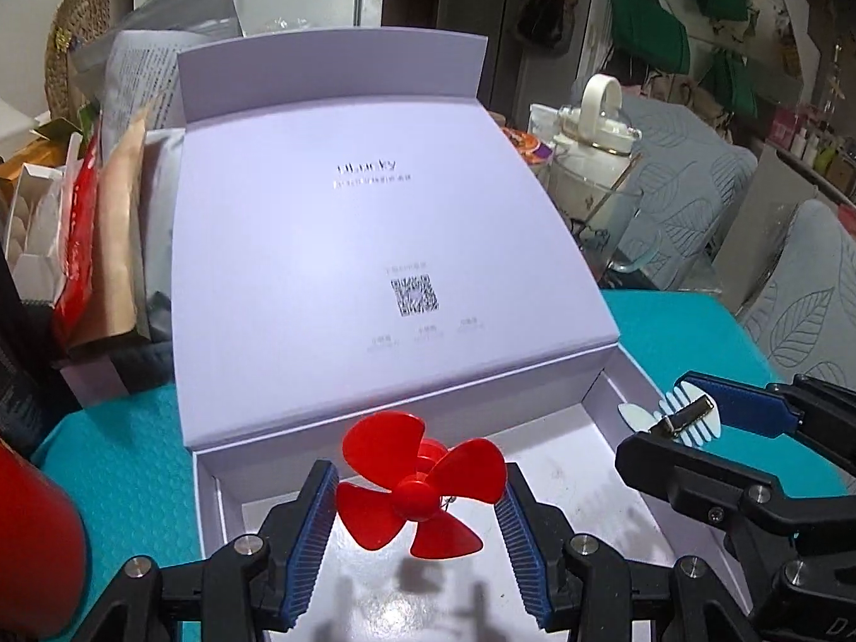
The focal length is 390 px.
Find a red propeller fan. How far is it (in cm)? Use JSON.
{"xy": [387, 447], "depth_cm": 10.2}
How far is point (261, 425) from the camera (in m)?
0.142
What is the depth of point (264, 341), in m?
0.153
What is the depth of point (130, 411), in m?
0.191
